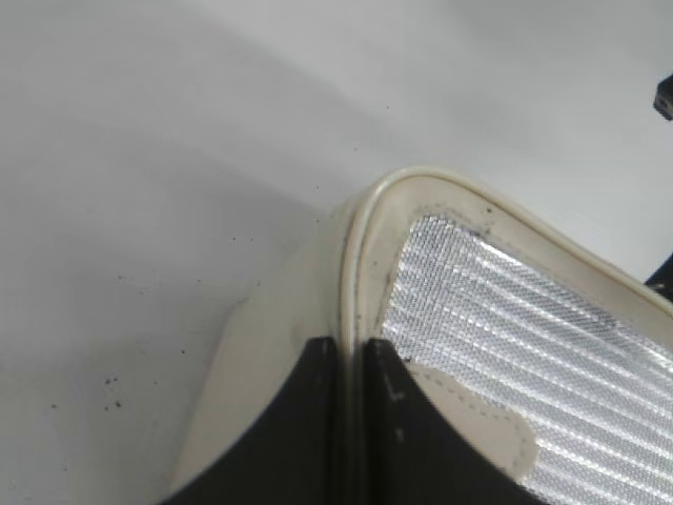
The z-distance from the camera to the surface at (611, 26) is 446 mm.
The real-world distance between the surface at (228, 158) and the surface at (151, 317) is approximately 92 mm.
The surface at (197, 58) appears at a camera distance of 292 mm.
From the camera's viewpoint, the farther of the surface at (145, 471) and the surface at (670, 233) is the surface at (670, 233).
